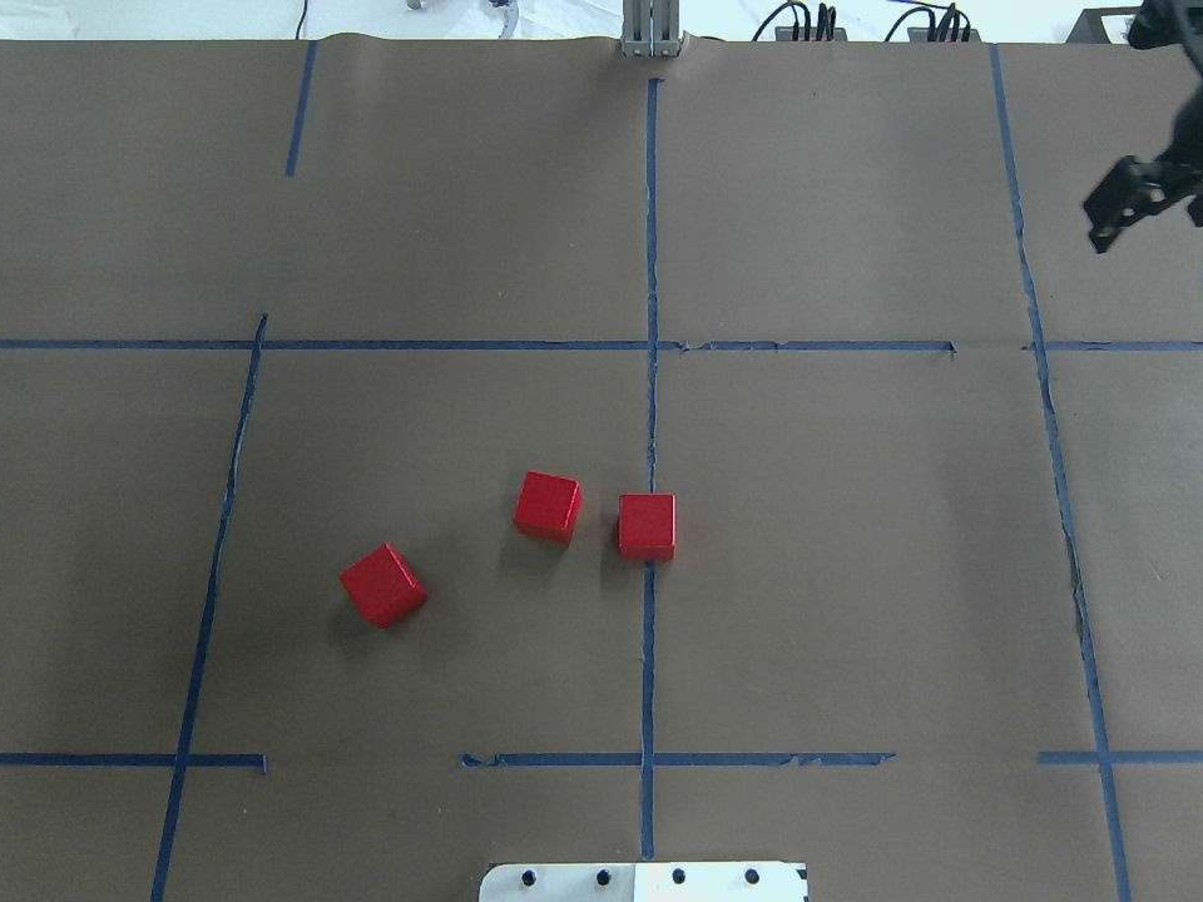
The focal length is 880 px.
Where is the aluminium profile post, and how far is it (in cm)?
(650, 29), 99.2 cm
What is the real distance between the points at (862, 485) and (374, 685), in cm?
48.6
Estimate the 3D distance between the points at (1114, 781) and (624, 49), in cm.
90.9
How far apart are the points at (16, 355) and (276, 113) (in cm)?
37.4
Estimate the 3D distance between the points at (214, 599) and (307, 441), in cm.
16.7
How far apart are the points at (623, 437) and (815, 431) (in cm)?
18.9
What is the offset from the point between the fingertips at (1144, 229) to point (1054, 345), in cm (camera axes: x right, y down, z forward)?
-0.1, 7.6, 17.0
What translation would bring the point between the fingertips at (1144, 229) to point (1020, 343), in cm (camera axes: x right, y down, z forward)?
-3.5, 7.4, 17.1
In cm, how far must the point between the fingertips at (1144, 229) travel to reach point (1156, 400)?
22.5
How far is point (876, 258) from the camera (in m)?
0.937
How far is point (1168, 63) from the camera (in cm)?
102.9
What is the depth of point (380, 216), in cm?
94.7
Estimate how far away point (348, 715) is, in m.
0.766
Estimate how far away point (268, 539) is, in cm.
82.2
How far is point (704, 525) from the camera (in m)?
0.831
